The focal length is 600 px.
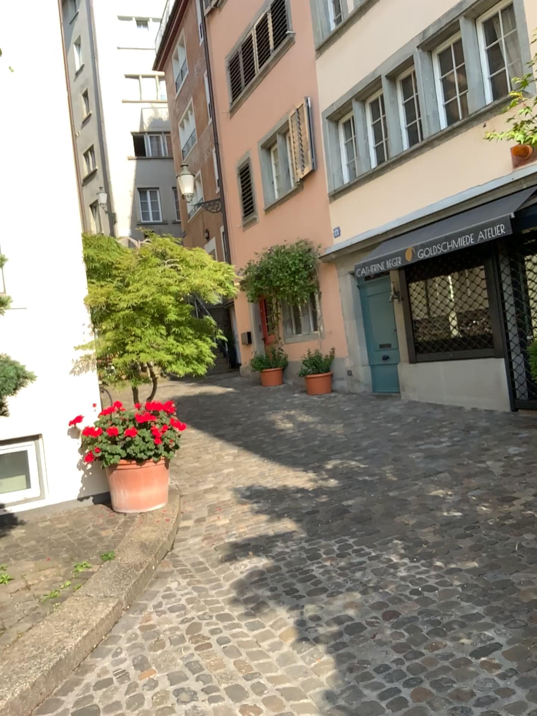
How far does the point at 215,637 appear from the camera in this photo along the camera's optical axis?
282 cm

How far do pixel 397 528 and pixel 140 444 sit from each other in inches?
80.4

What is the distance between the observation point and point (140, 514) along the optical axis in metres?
4.78

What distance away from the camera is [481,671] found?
2344 millimetres

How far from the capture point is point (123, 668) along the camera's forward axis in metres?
2.62

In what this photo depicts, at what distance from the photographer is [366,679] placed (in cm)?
239

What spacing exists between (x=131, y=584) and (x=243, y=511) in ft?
4.44

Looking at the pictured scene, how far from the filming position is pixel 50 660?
258cm

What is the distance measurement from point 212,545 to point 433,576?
1.49 metres

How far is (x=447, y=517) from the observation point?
13.2 ft

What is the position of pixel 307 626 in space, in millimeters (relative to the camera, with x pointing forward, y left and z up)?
(2840, -180, -1279)

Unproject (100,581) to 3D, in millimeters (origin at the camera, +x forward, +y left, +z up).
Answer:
(3416, 960, -1284)

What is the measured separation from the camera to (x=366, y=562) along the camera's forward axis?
11.4ft

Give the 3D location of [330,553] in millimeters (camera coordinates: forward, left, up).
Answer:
(3664, -369, -1207)

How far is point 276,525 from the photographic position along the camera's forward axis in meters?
4.26
